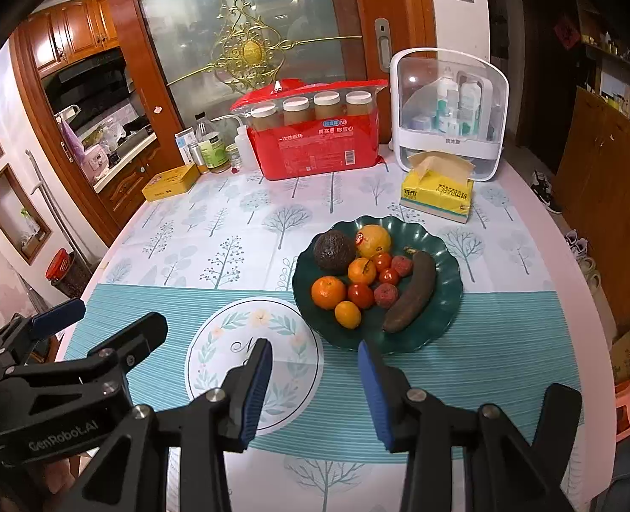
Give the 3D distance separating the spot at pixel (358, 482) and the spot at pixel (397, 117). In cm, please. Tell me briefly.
Estimated: 59.4 centimetres.
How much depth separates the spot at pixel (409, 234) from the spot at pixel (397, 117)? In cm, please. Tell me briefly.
About 6.6 centimetres.
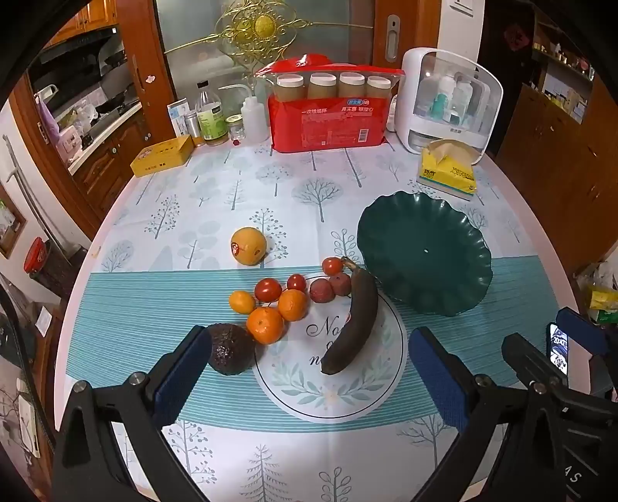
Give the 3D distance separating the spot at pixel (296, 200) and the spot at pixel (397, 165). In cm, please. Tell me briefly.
Estimated: 25.7 centimetres.
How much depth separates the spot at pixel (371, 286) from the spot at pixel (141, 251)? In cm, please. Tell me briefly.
About 8.1 centimetres.
